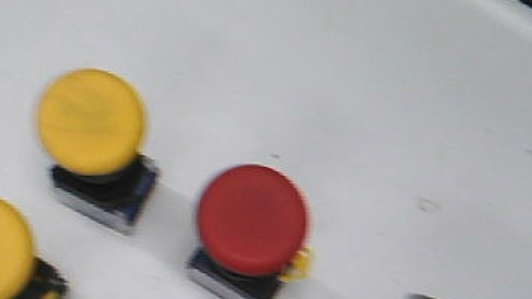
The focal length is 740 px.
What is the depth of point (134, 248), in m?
0.316
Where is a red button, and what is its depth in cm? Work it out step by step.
Position in the image: (253, 215)
Endpoints: (197, 220), (307, 220)
Span in the image = 307 - 197 = 110 px
True span: about 3.6 cm
Depth = focal length * true span / span in the image = 740 * 3.6 / 110 = 24.2 cm
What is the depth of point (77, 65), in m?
0.338
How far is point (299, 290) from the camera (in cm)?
31.5
